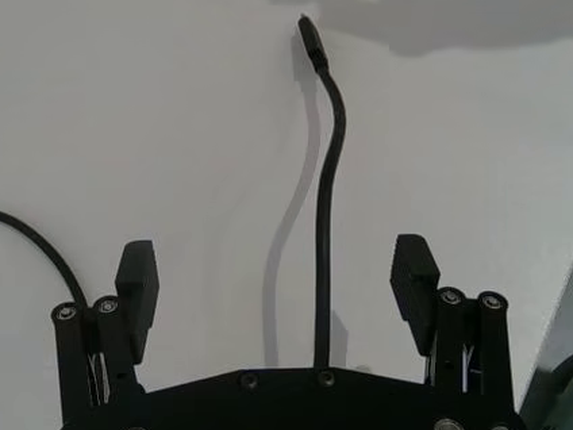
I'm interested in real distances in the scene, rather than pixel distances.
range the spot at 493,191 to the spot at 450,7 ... 119mm
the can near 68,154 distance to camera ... not found
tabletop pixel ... 30,61
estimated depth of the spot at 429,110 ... 273mm
